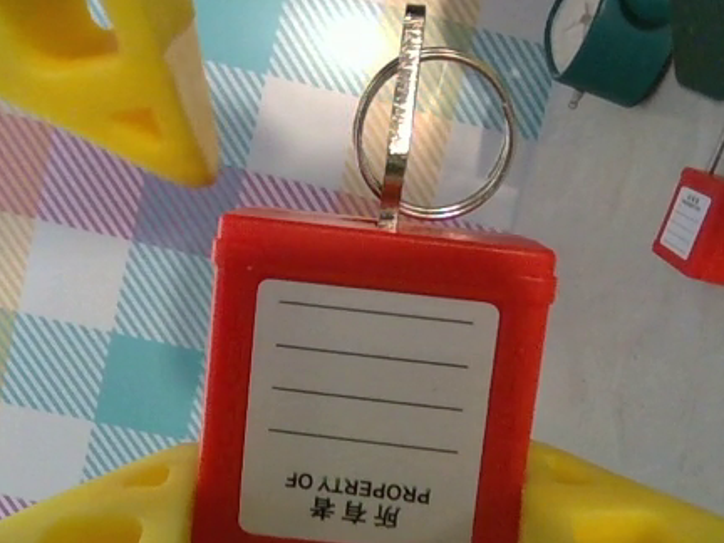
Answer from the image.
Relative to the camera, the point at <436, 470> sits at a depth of 0.074m.
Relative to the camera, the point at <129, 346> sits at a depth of 0.614m.
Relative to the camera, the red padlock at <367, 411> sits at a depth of 0.073m.
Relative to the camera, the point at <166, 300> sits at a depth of 0.611m.
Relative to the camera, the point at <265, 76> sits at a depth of 0.590m.
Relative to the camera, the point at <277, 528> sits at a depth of 0.076m.
